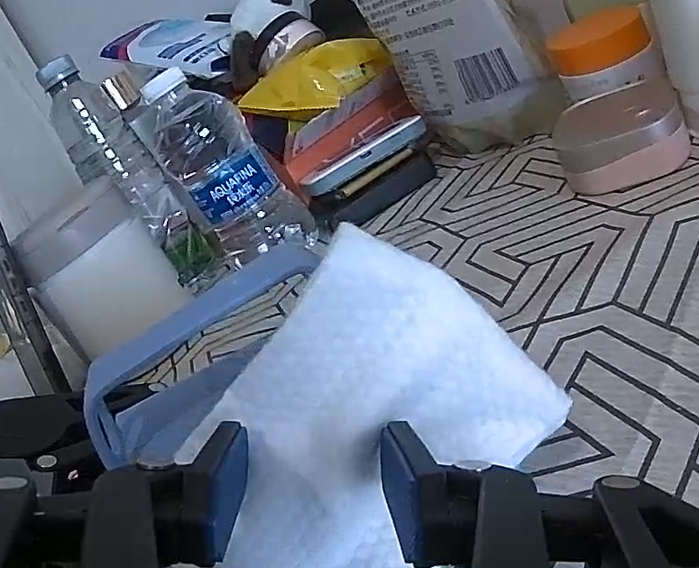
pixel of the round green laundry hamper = No round green laundry hamper in view
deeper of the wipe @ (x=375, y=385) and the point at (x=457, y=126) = point at (x=457, y=126)
